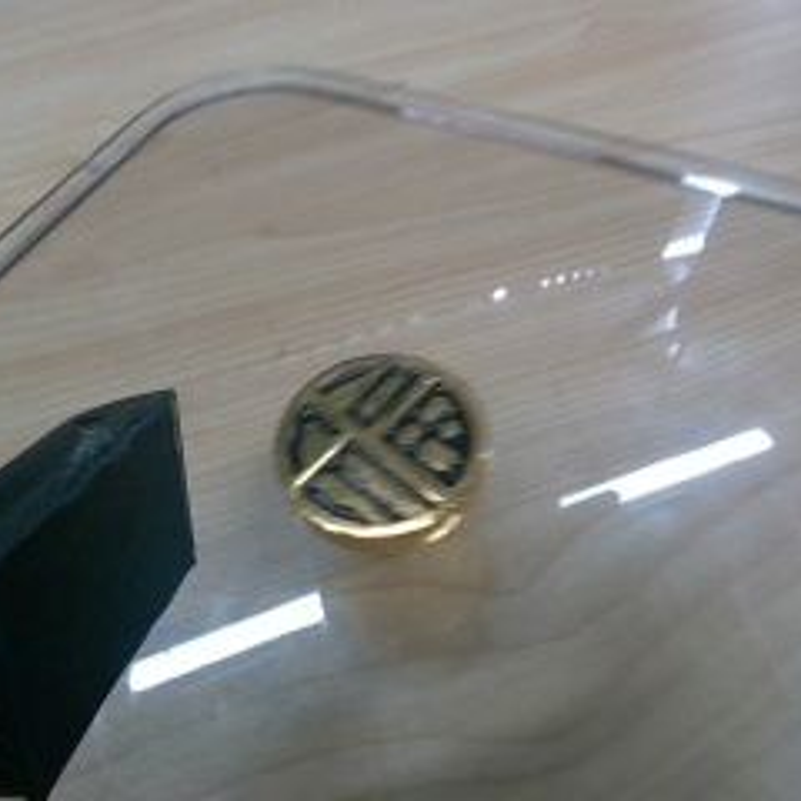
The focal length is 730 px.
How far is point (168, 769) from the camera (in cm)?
11.6
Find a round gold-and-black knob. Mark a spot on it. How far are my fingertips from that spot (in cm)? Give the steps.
Where the fingertips would meet: at (515, 449), depth ≈ 11.4 cm
Round gold-and-black knob: at (385, 445), depth ≈ 10.9 cm
Forward = object depth - fingertip depth = 10.9 - 11.4 = -0.5 cm
Right of the fingertips ≈ -2.0 cm
Down from the fingertips ≈ -0.1 cm
Straight-line distance = √(forward² + right² + down²) = √((-0.5)² + (-2.0)² + (-0.1)²) = 2.1 cm
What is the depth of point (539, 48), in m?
0.235
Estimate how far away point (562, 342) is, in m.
0.164
